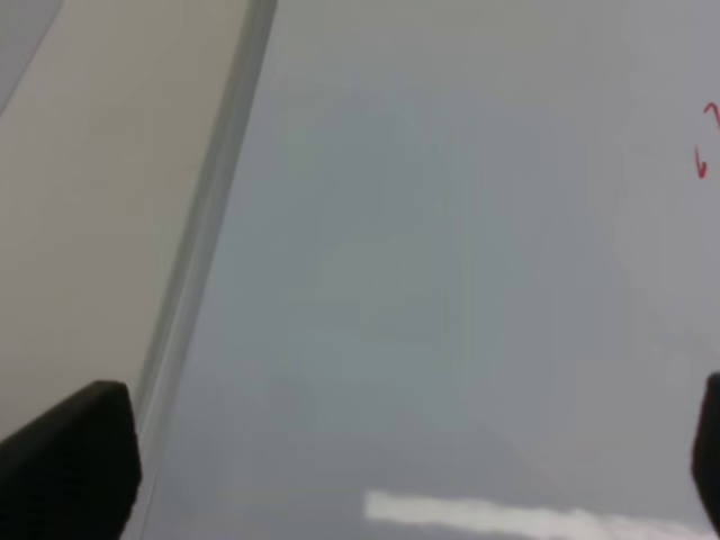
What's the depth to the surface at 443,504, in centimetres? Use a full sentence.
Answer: The range from the camera to the surface at 443,504 is 35.1 cm.
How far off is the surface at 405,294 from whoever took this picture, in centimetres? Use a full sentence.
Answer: The surface at 405,294 has a depth from the camera of 42.2 cm.
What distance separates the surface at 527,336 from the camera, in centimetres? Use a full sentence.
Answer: The surface at 527,336 has a depth from the camera of 40.5 cm.
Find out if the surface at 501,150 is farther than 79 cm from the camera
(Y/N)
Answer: N
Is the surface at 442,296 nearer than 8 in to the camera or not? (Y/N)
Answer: N
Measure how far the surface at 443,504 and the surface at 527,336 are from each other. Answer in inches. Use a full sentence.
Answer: The distance separating the surface at 443,504 and the surface at 527,336 is roughly 4.4 in.
